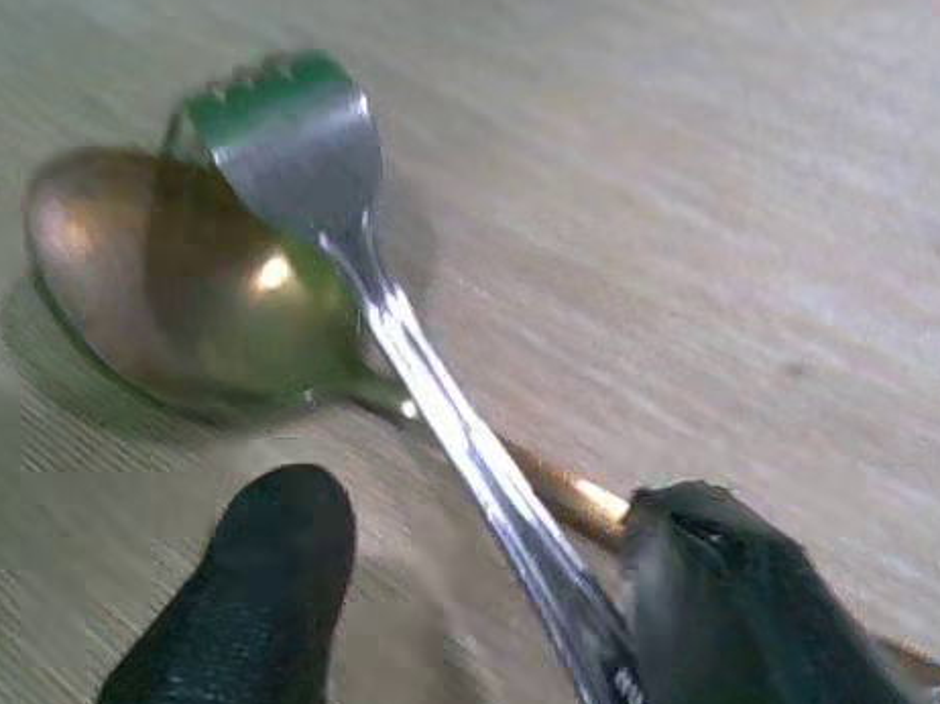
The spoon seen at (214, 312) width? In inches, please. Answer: 1.3 inches.
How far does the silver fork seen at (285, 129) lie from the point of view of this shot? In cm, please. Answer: 14.5 centimeters.
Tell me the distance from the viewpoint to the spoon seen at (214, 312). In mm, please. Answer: 135 millimeters.
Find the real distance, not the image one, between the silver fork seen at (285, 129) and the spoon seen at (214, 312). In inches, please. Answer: 1.4 inches.
